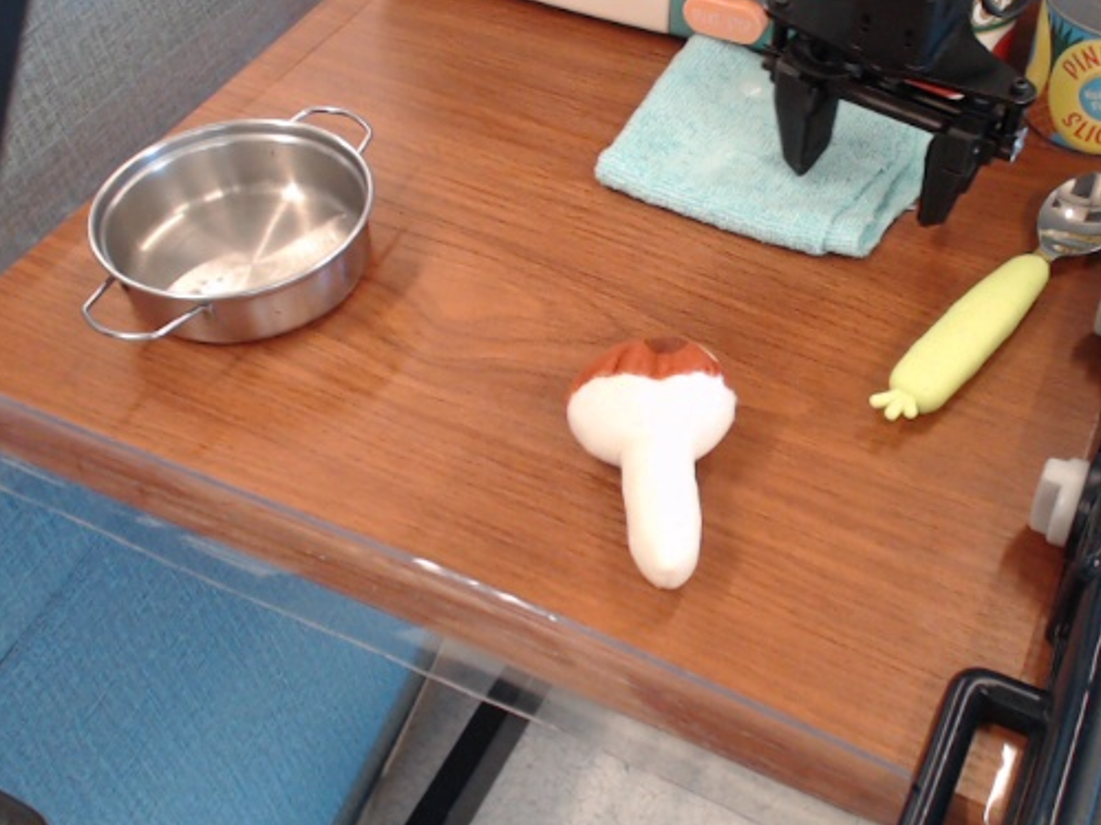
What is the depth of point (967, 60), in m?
0.46
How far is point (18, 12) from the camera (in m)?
0.15
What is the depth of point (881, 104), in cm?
48.7
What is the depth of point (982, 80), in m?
0.46
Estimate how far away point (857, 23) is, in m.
0.46
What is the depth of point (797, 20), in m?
0.48
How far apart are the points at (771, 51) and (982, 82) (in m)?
0.08
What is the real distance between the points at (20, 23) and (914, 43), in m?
0.34
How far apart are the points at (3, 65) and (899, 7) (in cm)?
33.7
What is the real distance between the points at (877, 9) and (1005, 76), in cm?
5.0
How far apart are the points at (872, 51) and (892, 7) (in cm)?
2.1
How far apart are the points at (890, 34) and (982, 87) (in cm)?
3.6
